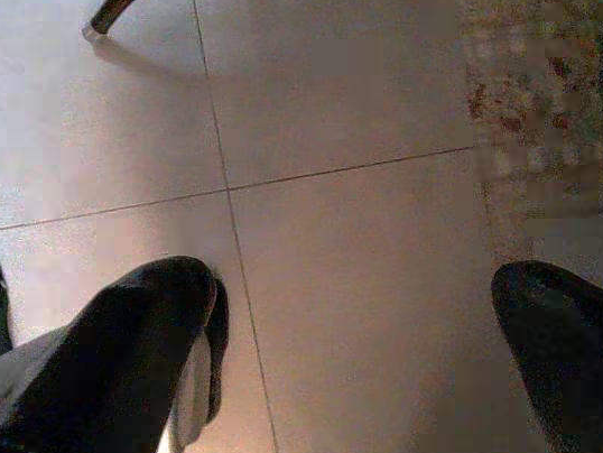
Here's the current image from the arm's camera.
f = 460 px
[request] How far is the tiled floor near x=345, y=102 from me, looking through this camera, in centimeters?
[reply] 64.2
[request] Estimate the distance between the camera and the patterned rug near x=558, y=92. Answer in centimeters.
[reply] 68.5
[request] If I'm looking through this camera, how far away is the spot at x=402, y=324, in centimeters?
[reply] 64.5
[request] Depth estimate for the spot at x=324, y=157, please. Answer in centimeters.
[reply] 63.6
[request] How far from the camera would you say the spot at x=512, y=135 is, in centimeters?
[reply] 67.5
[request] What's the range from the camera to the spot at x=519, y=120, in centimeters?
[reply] 67.7
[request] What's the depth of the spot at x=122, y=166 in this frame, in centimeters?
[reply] 61.0
